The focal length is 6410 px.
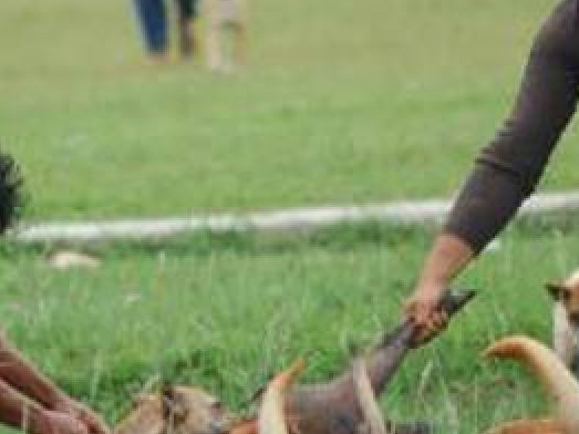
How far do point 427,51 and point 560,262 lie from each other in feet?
66.1

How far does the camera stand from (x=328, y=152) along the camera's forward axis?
29478 millimetres

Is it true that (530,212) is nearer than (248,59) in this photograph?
Yes

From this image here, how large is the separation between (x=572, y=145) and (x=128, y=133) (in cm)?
504

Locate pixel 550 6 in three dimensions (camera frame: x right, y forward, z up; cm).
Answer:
(184, 4520, 149)

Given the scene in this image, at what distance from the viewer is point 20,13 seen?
5191 centimetres

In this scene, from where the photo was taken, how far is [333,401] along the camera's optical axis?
504 inches

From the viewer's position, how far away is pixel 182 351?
62.5ft

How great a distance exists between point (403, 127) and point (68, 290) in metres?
9.64

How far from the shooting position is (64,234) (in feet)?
80.1

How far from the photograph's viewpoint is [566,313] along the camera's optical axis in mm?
17814

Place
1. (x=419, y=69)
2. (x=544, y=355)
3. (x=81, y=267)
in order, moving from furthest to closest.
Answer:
(x=419, y=69), (x=81, y=267), (x=544, y=355)

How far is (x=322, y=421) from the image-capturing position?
12.8 m

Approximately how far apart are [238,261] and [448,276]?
30.9 ft

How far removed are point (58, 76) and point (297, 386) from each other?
27594 mm

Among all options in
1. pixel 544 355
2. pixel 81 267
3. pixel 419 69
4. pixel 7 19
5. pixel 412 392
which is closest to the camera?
pixel 544 355

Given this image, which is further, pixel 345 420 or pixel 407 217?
pixel 407 217

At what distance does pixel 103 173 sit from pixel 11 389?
15885 mm

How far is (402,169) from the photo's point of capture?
27.9m

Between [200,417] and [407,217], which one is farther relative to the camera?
[407,217]

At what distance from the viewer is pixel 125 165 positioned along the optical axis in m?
29.6

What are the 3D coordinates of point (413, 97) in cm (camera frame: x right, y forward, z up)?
(66, 3427, 64)

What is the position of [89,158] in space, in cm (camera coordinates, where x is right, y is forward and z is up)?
(-95, 3022, 27)
